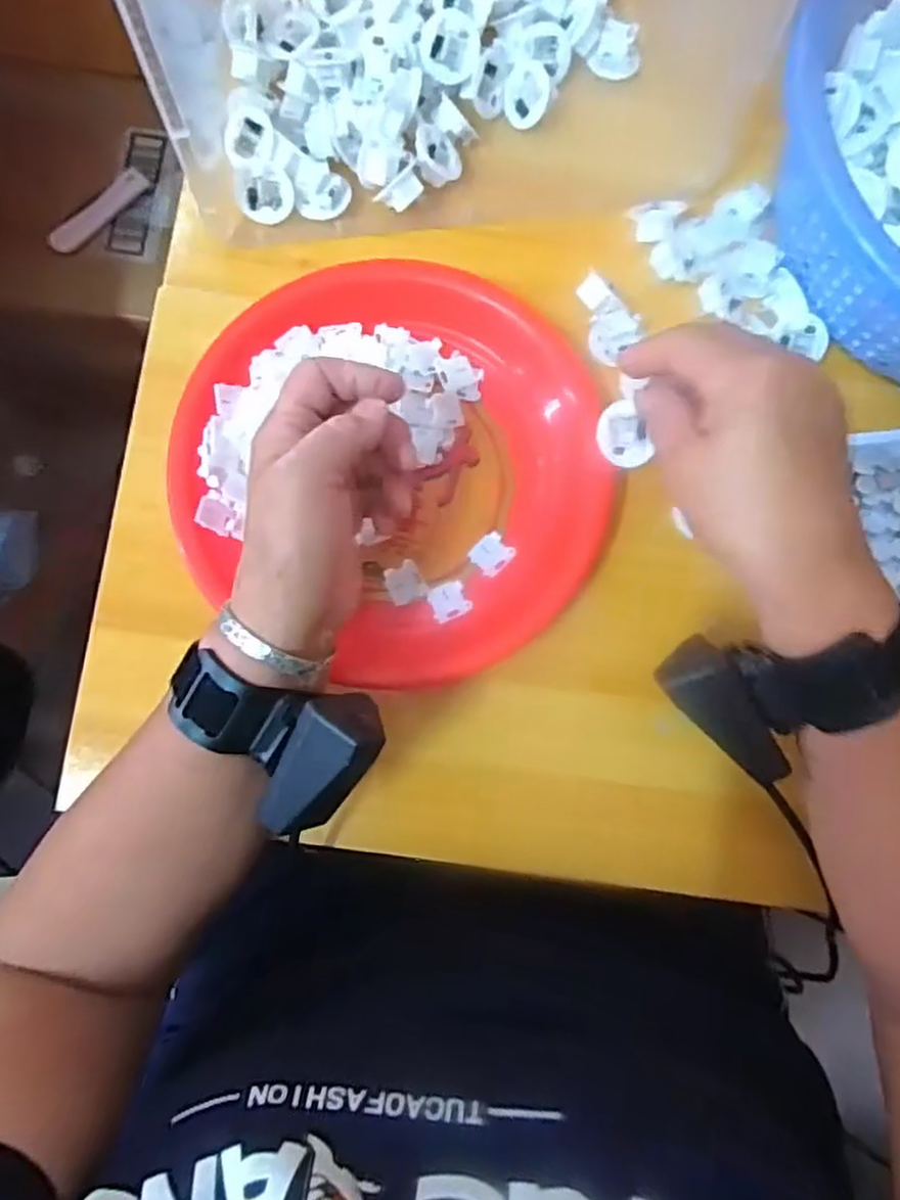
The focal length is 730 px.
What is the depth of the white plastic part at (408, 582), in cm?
39.7
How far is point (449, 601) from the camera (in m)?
0.394
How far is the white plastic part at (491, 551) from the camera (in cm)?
40.0
